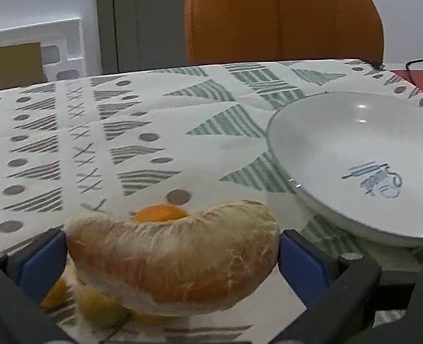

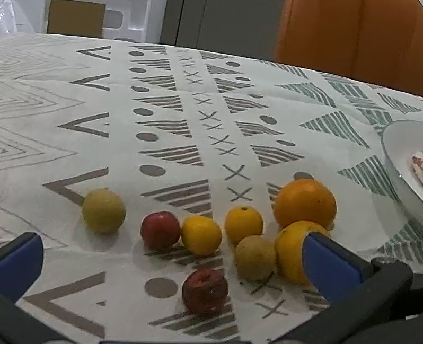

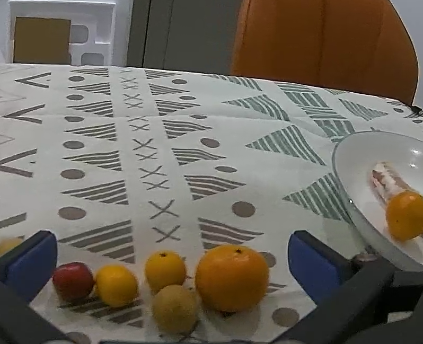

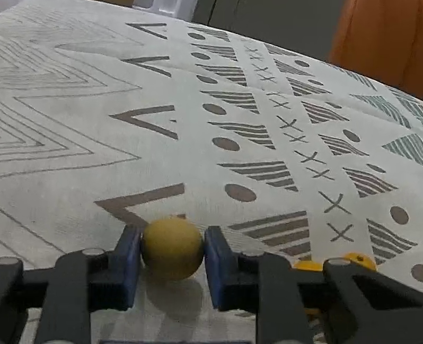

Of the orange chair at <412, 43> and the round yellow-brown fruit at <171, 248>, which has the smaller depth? the round yellow-brown fruit
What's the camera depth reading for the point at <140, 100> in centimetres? approximately 26.3 cm
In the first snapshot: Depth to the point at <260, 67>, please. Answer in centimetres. approximately 52.5 cm
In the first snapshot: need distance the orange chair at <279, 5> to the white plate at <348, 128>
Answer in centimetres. approximately 51.7 cm
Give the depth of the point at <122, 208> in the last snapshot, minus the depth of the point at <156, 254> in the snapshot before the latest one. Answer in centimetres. -4.6 cm
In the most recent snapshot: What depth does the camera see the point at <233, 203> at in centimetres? approximately 20.4 cm
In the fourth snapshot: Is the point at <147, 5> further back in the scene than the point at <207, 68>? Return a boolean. true
